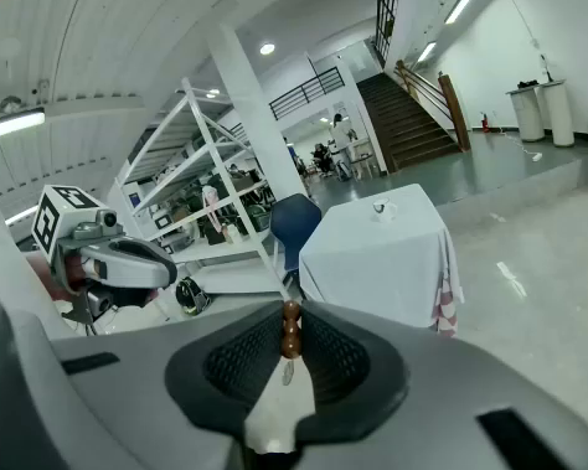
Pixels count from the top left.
Work out whether the spot at pixel 409,73 or the spot at pixel 134,109 is the more distant one.

the spot at pixel 409,73

Work out whether the spot at pixel 156,96 or the spot at pixel 388,172 is the more distant one.

the spot at pixel 388,172

Work out whether the spot at pixel 326,236 or the spot at pixel 289,279 is the more distant one.

the spot at pixel 289,279

